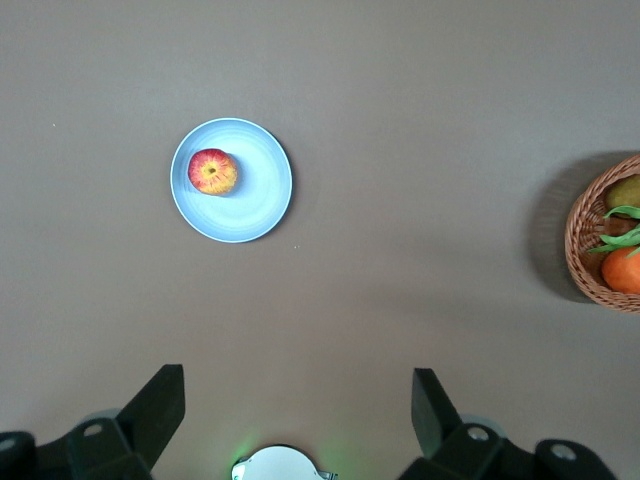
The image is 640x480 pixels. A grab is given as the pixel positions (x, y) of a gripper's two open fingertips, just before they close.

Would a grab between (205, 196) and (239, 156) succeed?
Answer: Yes

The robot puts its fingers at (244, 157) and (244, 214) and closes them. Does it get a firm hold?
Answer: No

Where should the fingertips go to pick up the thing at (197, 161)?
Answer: [[213, 142], [218, 200]]

